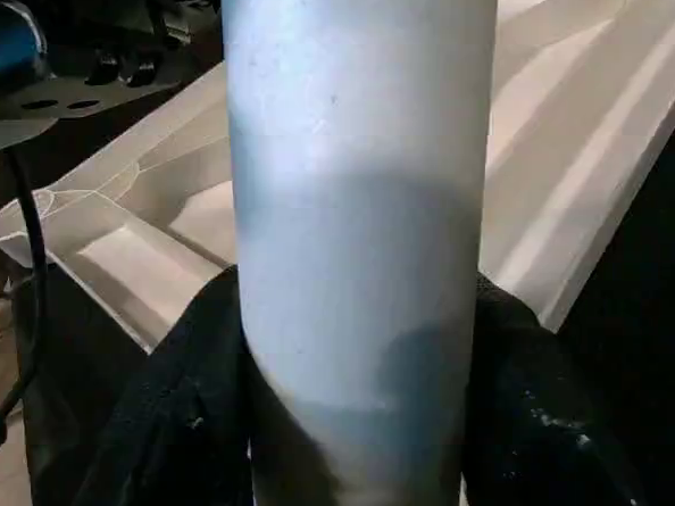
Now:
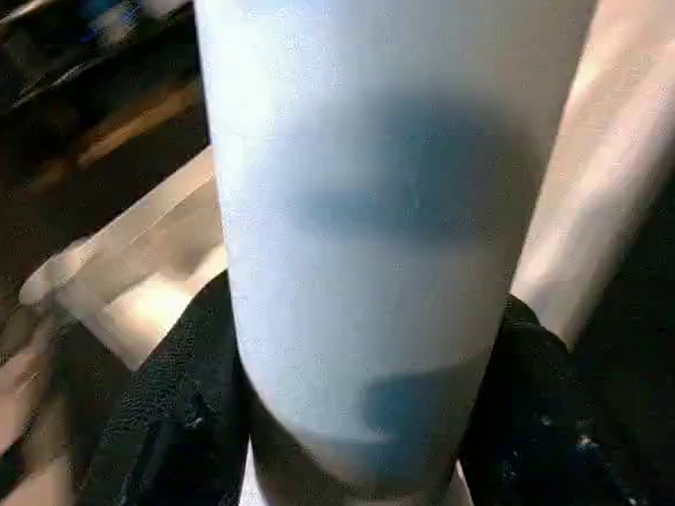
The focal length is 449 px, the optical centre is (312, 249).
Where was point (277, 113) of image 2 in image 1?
moved
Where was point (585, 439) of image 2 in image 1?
on the gripper
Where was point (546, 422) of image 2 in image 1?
on the gripper
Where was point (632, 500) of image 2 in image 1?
on the gripper
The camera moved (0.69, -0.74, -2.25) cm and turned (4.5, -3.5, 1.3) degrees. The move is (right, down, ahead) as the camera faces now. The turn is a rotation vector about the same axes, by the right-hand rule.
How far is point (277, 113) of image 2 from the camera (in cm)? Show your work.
In image 1: it moved, so can't triangulate
Depth ≈ 4.7 cm
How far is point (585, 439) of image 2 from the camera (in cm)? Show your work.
In image 1: it moves with the camera, so can't triangulate
Depth ≈ 5.7 cm
